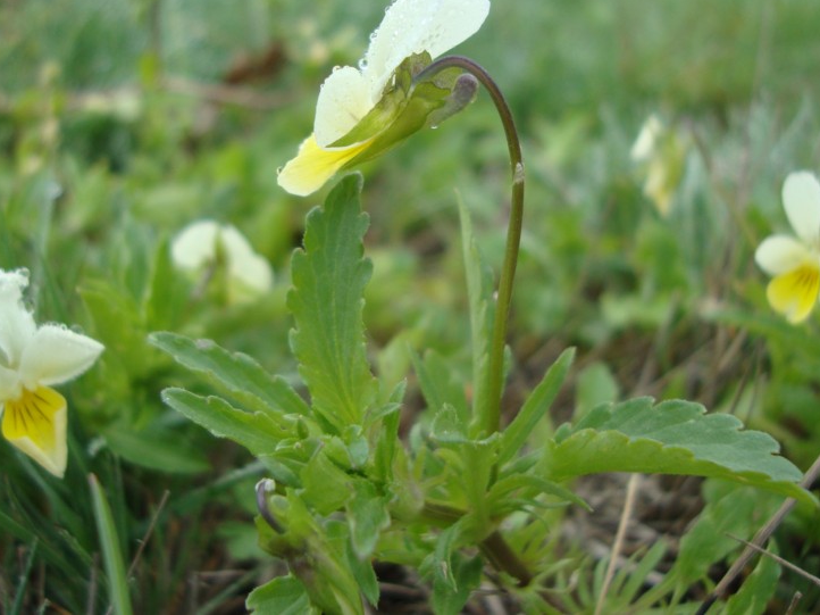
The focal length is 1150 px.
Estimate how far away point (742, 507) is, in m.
0.10
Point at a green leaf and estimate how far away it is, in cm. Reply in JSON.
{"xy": [671, 447], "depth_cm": 7.8}
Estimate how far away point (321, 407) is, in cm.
9.1
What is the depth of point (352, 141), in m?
0.08
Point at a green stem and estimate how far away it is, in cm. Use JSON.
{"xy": [513, 237], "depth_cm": 8.5}
